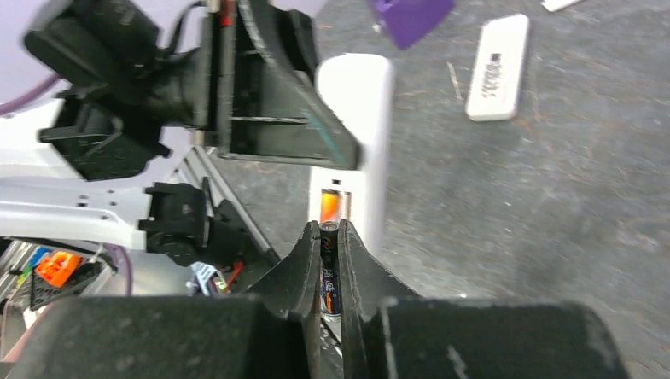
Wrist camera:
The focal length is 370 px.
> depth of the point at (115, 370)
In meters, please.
Approx. 0.030m.
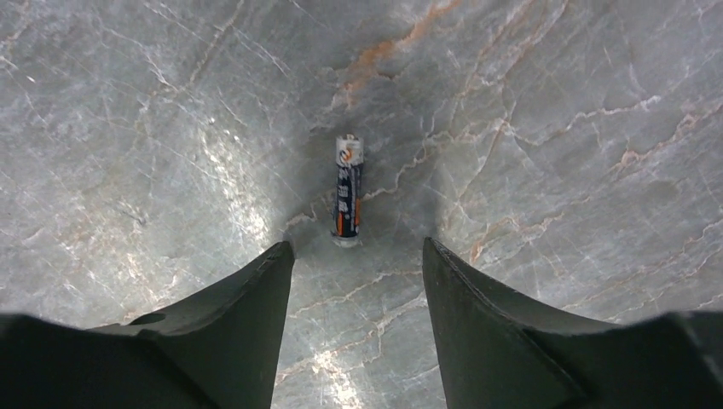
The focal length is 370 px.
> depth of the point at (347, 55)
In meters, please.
Approx. 0.127m.
